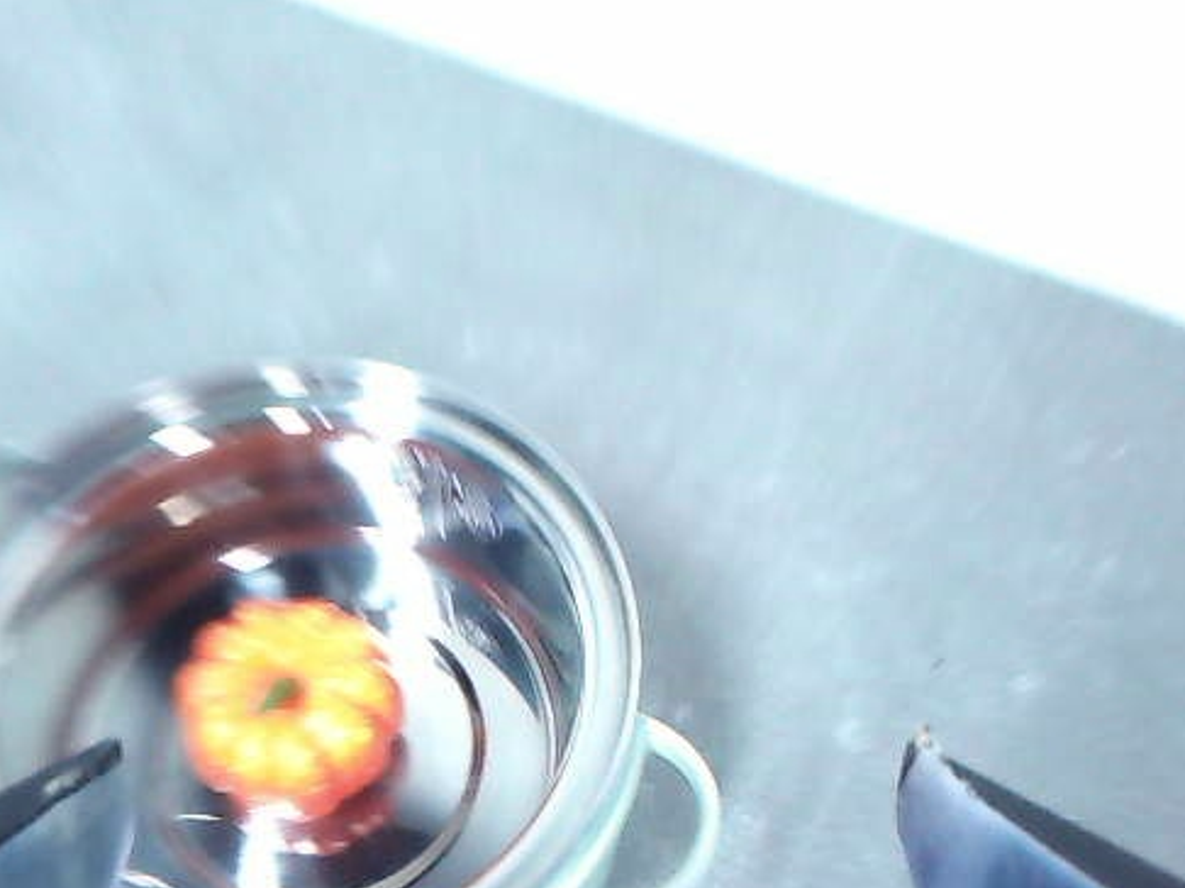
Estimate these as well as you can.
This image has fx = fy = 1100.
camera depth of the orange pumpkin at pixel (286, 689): 37.8 cm
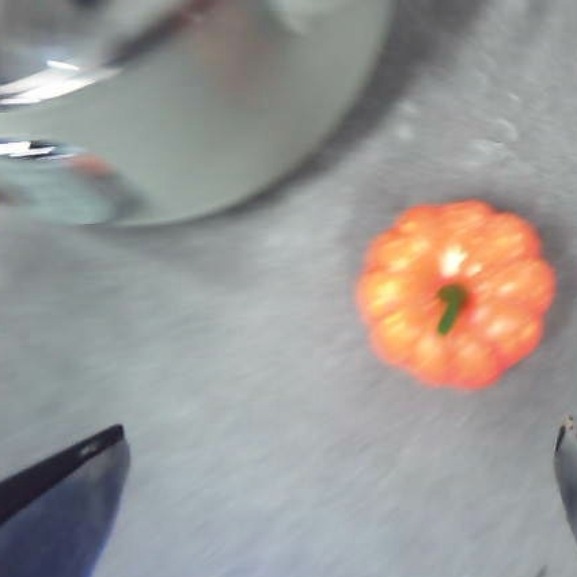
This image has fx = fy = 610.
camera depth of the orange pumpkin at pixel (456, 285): 24.9 cm
